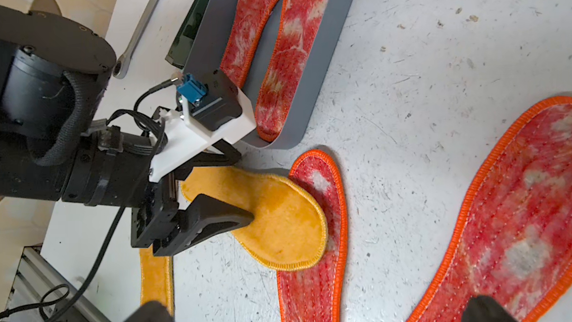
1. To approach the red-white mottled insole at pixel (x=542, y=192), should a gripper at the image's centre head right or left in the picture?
Right
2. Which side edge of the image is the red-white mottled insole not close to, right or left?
Left
